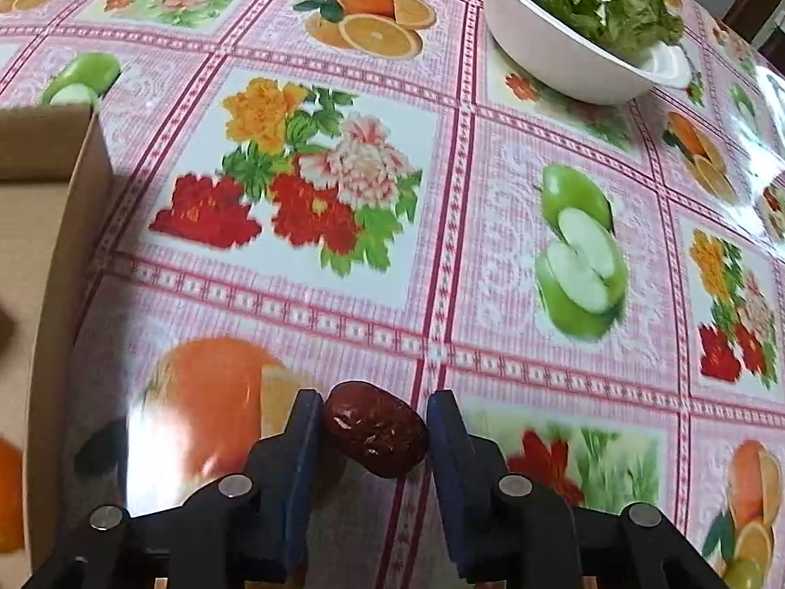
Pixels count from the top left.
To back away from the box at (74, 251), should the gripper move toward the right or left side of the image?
right
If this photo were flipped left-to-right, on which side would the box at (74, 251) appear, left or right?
right
